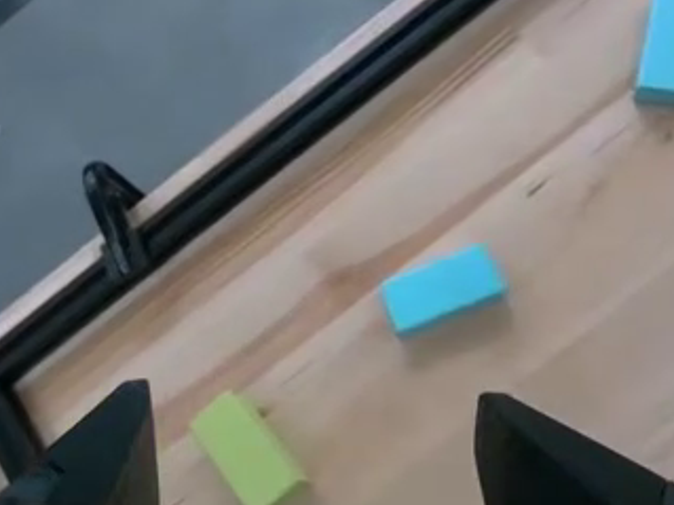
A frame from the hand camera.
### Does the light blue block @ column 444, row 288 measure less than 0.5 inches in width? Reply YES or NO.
NO

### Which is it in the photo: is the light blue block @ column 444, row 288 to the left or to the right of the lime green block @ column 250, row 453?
right

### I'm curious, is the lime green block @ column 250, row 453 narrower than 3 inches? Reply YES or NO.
YES

